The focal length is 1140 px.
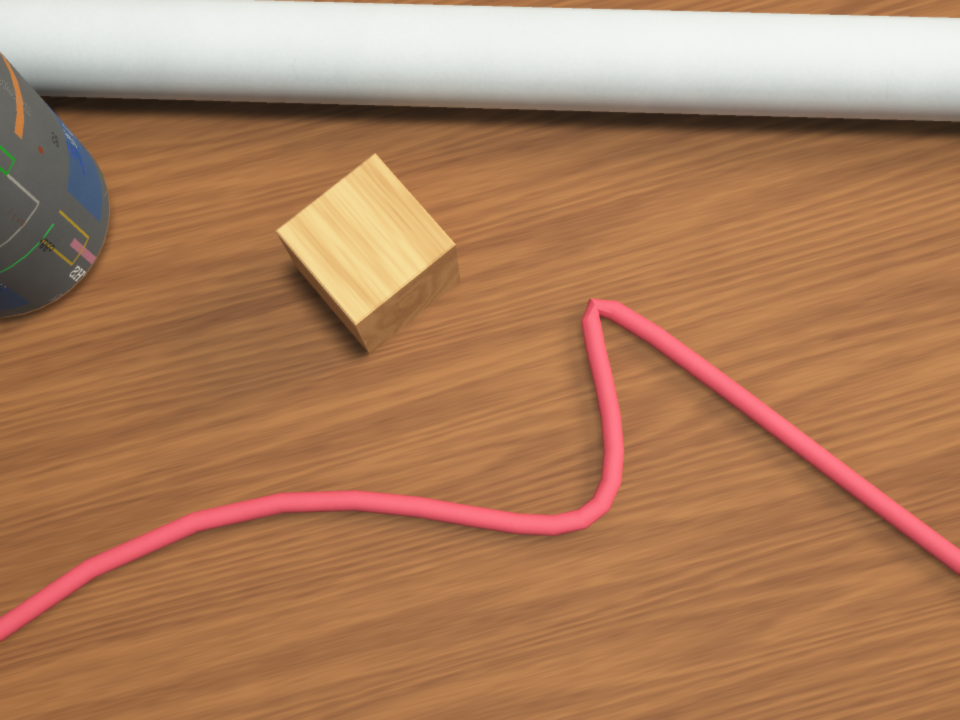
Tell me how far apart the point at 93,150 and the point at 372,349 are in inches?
3.65

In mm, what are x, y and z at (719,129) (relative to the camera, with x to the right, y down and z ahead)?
(62, -60, 298)

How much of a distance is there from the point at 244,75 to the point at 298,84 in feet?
0.044

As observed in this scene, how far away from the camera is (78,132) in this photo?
0.302 meters

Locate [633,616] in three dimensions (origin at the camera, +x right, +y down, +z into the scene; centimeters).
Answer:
(3.6, 6.1, 27.1)

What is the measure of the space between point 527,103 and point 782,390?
95 millimetres

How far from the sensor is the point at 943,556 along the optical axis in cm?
26.9

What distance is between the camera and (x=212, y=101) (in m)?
0.303

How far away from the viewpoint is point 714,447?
280 millimetres

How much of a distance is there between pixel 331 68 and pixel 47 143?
69 millimetres

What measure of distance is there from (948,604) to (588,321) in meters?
0.108

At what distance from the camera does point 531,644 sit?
0.887 ft

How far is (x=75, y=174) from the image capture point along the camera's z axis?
0.880 ft

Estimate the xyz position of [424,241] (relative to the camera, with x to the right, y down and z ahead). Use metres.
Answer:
(-0.013, -0.027, 0.262)

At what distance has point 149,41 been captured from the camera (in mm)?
280

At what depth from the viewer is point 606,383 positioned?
10.98 inches

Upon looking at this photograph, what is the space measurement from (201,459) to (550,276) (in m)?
0.098

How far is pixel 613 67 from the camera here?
0.277 metres
